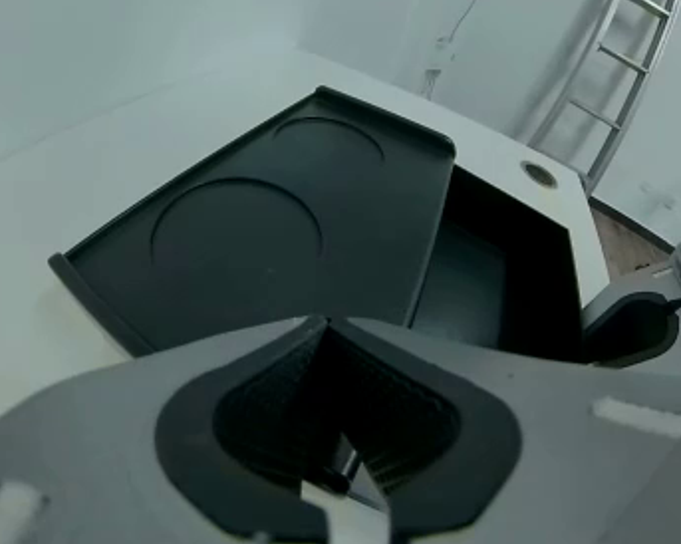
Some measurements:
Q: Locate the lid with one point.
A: column 257, row 221
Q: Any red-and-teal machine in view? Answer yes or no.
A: No.
